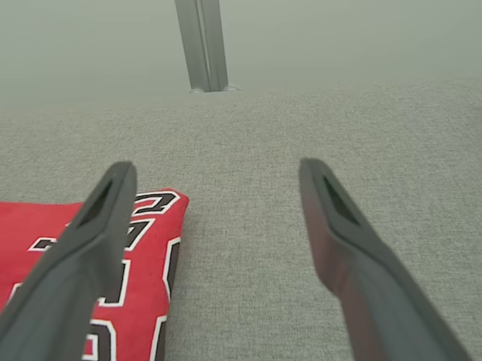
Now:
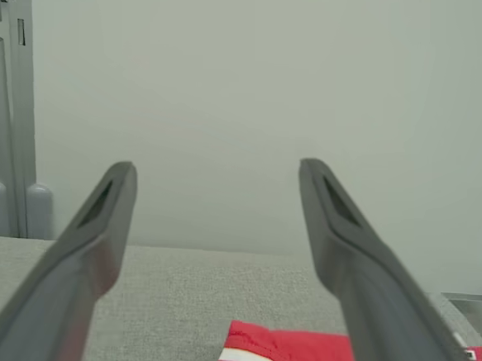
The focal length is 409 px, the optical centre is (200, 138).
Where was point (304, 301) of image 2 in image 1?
out of view
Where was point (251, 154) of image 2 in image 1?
[424, 19]
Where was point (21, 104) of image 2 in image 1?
[211, 17]
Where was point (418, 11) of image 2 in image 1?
out of view
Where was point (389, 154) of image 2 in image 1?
out of view
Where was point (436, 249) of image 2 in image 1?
out of view
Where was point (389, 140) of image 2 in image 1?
out of view
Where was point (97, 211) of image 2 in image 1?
on the gripper
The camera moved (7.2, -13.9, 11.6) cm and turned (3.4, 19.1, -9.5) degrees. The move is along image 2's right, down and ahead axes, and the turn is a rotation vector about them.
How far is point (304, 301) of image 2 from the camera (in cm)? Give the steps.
In image 1: out of view, so can't triangulate
Depth by eye ≈ 37.6 cm
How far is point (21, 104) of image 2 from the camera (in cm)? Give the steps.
In image 1: (211, 17)
Lens distortion: small
Corrected for the turn = (211, 17) rotated by (-3.4, -19.1, 9.5) degrees = (91, 31)
Parallax in y = 31 − 104 = -73 px
Pixels from centre = 31 − 138 = -107 px
Depth = (focal length × move down − pixels from centre × move ahead) / parallax = (409 × (-13.9) − (-107) × 11.6) / (-73) = (-5685.1 − (-1241.2)) / (-73) = -4443.9 / (-73) = 60.9 cm
